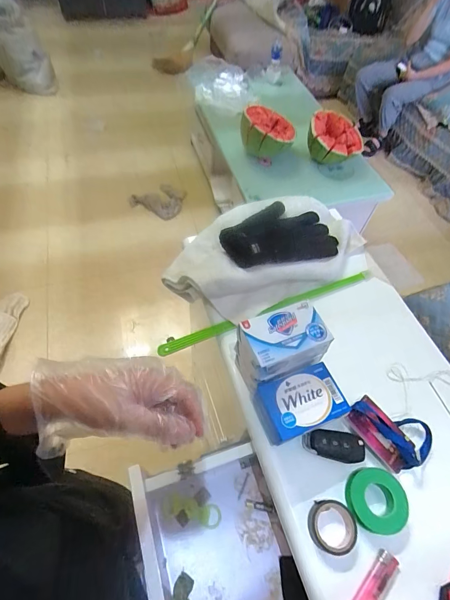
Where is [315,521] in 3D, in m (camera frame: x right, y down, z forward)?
(0.102, 0.252, 0.370)

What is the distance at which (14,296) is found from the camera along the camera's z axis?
5.439 feet

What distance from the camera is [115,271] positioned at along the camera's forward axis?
1739mm

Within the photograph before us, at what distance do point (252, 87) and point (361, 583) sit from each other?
8.388ft

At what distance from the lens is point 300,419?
0.373m

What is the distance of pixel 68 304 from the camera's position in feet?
5.858

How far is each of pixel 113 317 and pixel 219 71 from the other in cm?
177.5

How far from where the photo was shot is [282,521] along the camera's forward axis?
38.6 centimetres

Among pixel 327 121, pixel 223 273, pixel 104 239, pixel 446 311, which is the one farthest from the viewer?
pixel 104 239

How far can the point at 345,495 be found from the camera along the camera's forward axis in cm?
39.1

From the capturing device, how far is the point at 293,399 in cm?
38.7

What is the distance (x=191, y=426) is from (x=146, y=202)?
2.108 meters

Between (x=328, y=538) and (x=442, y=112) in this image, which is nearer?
(x=328, y=538)

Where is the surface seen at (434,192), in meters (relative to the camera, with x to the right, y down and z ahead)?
(1.518, -0.780, 2.364)

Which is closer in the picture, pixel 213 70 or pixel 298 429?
pixel 298 429

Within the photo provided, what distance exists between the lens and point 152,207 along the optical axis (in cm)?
214.1

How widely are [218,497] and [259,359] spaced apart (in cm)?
26.8

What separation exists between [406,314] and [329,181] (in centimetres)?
130.5

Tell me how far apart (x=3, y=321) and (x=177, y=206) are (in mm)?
1160

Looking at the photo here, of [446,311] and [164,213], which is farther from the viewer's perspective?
[164,213]

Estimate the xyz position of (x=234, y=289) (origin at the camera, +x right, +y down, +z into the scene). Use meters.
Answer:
(0.015, -0.017, 0.512)

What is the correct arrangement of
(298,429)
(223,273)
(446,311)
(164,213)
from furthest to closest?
(164,213), (446,311), (223,273), (298,429)

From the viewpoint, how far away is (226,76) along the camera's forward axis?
2.203 meters
